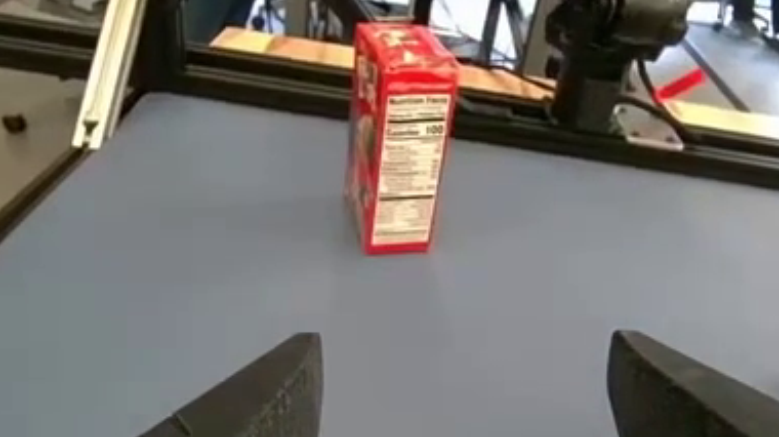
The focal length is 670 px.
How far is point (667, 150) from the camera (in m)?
0.56
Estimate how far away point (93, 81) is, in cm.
48.0
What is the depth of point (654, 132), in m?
0.57
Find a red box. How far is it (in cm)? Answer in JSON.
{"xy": [406, 66], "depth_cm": 34.7}
